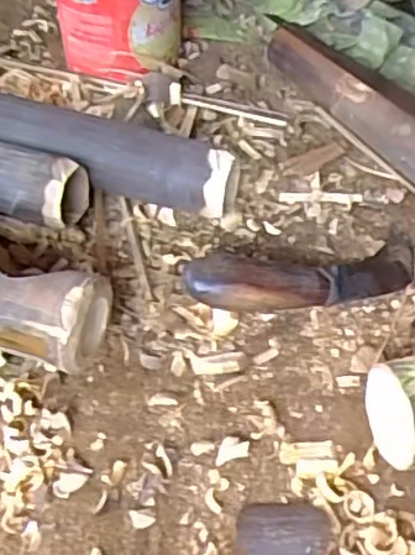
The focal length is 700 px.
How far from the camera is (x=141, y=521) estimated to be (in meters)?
0.461

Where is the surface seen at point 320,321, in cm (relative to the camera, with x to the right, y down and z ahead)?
(9.2, 3.6, 56.9)

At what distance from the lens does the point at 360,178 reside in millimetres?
694

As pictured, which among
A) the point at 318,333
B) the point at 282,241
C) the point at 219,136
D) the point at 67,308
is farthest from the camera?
the point at 219,136

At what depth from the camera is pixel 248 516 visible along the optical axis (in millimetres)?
463

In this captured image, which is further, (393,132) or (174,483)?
(393,132)

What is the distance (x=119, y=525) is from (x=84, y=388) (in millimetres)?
105

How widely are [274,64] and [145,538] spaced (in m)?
0.534

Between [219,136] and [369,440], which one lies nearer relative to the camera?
[369,440]

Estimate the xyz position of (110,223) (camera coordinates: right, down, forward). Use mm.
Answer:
(-87, -49, 625)

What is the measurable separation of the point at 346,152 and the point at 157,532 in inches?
16.60

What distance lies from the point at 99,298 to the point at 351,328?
0.207 metres

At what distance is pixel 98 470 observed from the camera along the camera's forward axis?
1.576 feet

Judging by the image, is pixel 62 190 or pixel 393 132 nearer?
pixel 62 190

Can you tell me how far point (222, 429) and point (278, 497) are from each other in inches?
2.36

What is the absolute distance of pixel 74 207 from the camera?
0.594m

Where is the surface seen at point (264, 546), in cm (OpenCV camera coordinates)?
(3.6, 16.6, 45.0)

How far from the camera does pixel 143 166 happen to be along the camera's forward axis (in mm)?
586

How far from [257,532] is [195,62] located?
508 mm

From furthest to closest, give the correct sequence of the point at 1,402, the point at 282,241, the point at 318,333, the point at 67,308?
the point at 282,241, the point at 318,333, the point at 1,402, the point at 67,308

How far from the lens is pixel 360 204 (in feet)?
2.182

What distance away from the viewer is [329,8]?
821 mm

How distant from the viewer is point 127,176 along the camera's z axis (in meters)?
0.595
